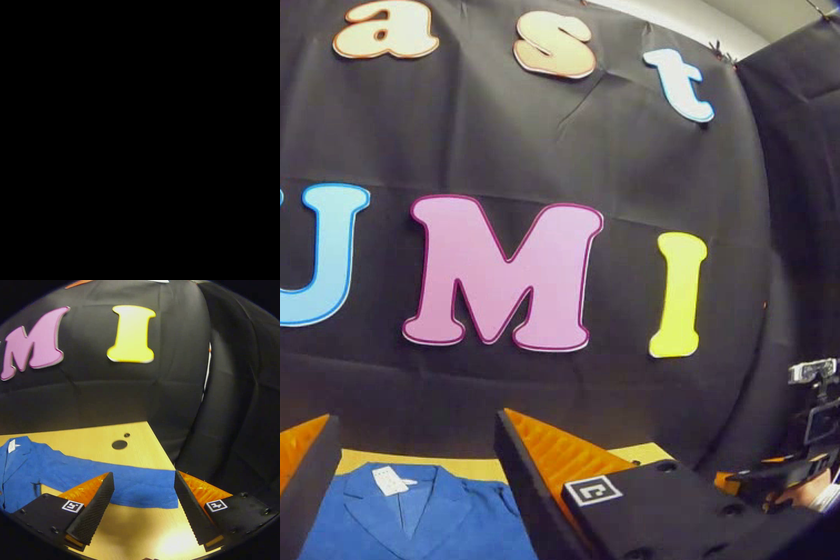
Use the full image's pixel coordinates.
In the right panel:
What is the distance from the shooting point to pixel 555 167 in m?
0.658

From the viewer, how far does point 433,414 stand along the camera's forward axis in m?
0.642

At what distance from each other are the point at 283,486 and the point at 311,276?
0.602 m

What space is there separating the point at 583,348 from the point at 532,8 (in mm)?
867

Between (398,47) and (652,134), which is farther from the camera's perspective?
(652,134)

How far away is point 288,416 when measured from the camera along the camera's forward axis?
1.766 ft

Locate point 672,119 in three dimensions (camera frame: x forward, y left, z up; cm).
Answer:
(73.7, -30.0, 40.1)

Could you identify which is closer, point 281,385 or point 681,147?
point 281,385

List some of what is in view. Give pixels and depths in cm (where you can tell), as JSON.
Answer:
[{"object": "collar", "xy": [402, 495], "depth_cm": 48.6}, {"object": "jacket", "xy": [416, 547]}]

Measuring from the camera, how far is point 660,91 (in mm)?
728

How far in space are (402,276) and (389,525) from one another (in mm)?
505

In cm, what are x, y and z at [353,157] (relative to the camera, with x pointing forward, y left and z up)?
(52.5, 35.7, 25.9)

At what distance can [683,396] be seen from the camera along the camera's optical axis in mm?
844

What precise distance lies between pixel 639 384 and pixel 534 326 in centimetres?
31.2

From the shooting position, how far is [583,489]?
8.1 cm

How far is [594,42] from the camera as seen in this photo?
66.6cm

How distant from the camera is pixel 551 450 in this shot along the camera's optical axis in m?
0.114
